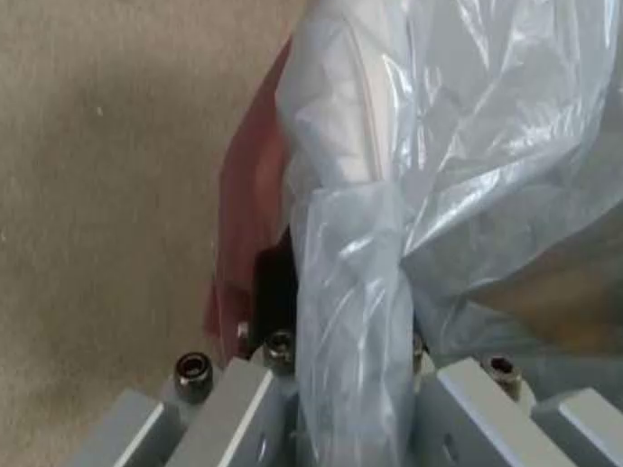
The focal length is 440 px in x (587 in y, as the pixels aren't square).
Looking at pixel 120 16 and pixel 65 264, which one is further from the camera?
pixel 120 16

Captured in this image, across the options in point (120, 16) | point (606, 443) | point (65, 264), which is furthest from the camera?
point (120, 16)

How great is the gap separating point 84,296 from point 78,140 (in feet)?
0.28

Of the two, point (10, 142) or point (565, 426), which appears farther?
point (10, 142)

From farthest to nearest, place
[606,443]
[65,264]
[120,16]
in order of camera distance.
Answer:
1. [120,16]
2. [65,264]
3. [606,443]

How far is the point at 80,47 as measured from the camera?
1.050ft

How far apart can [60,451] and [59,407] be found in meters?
0.02

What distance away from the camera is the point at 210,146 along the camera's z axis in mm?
350

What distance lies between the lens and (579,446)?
0.08 m

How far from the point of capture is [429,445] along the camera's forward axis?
9.5 cm

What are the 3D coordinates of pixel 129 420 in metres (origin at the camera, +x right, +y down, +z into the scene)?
(-0.035, 0.027, 0.082)

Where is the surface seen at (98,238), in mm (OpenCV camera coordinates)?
(-147, 2, 293)

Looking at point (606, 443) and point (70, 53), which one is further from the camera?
point (70, 53)

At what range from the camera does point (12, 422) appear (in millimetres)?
253

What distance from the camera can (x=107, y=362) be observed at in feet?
0.93

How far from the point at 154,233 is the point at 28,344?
0.317 ft

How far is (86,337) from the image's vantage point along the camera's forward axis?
0.28 metres

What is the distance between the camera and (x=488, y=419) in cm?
8.0

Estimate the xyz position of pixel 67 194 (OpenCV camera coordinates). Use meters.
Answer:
(-0.169, -0.021, 0.292)

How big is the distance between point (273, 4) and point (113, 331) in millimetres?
255

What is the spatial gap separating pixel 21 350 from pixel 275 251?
8.70 inches

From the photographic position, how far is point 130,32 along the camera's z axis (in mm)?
339

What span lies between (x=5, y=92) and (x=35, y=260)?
0.10 m
